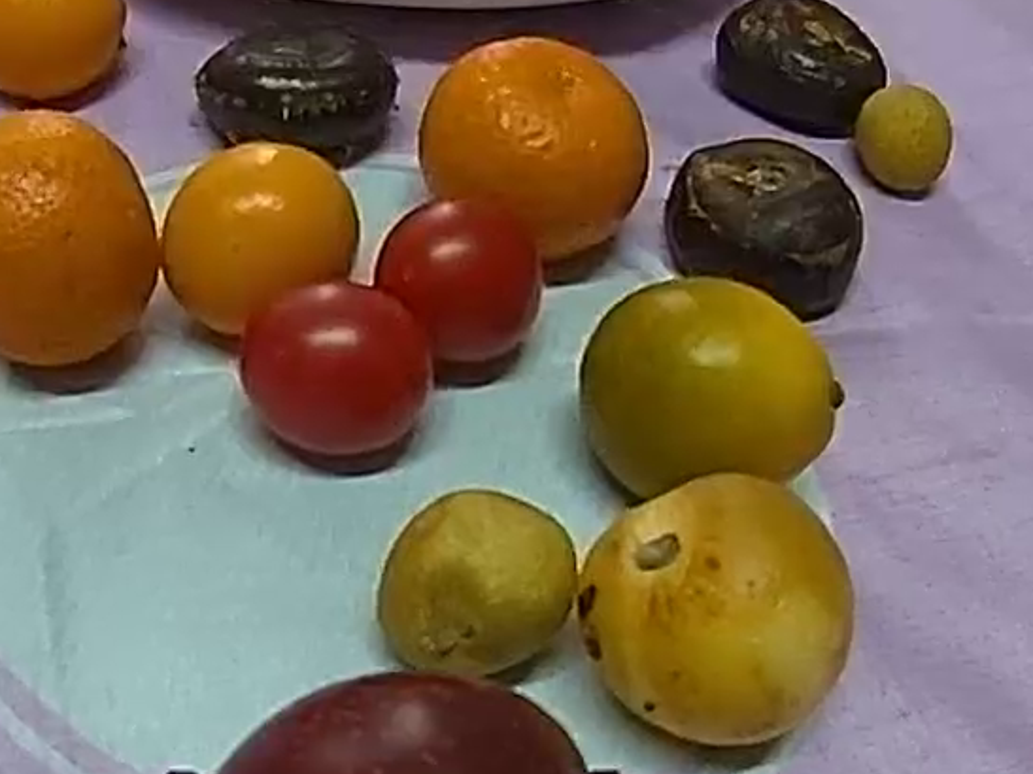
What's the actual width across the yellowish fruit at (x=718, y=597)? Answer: Roughly 3.6 cm
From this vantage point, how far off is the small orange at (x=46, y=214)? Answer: Roughly 17.5 cm
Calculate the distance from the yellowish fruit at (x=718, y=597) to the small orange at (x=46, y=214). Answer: Roughly 11.6 cm
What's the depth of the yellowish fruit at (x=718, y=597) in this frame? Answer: Roughly 14.0 cm
